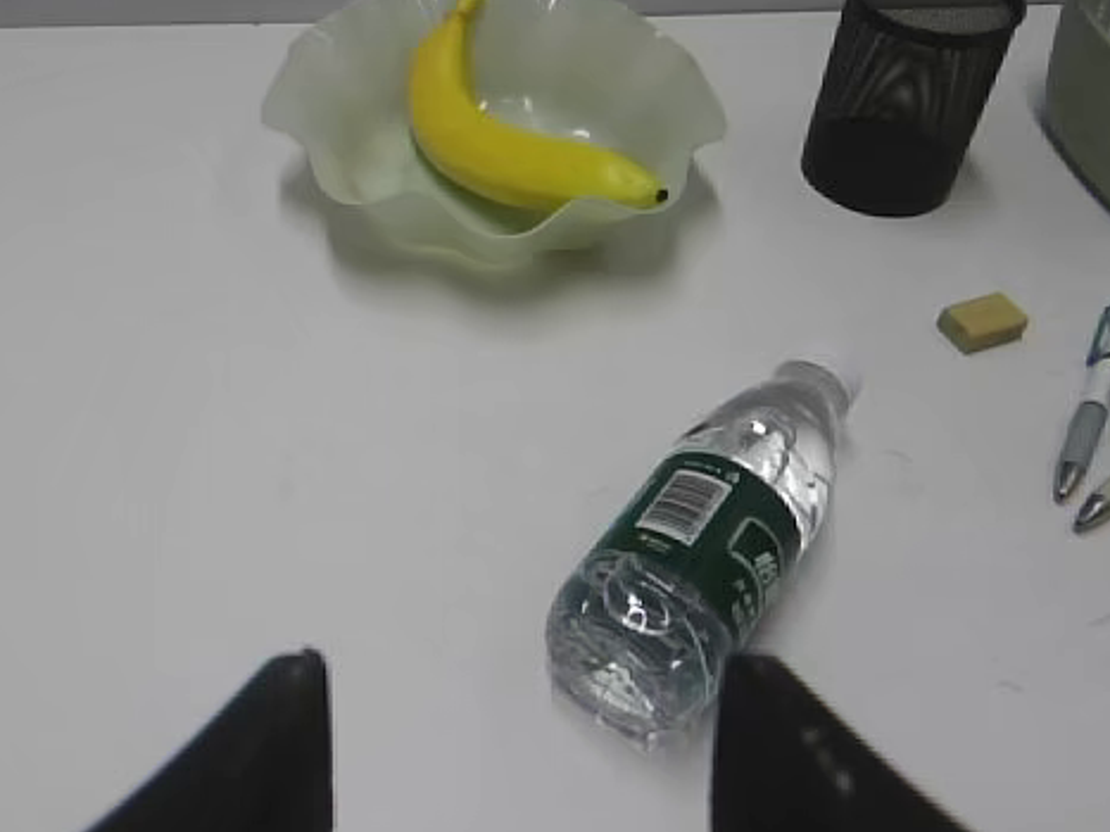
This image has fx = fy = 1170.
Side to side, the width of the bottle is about 5.6 cm.
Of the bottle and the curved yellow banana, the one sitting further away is the curved yellow banana.
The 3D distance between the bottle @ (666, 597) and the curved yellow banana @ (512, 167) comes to 24.7 cm.
